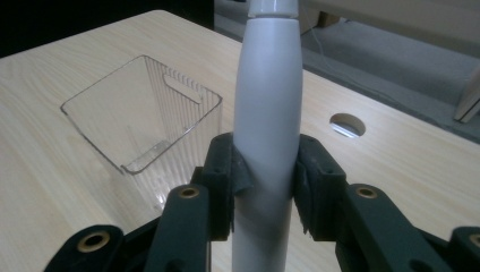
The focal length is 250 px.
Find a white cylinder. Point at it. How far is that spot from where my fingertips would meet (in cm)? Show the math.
Where the fingertips would meet: at (259, 150), depth ~ 11.2 cm
White cylinder: at (268, 78), depth ~ 7.8 cm
Ahead = object depth - fingertip depth = 7.8 - 11.2 = -3.4 cm
Right of the fingertips ~ 0.0 cm
Down from the fingertips ~ -2.5 cm
Total distance = sqrt(ahead**2 + right**2 + down**2) = sqrt((-3.4)**2 + 0.0**2 + (-2.5)**2) = 4.2 cm
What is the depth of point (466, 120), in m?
1.322
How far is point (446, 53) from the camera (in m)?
1.794
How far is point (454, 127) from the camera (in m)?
1.283
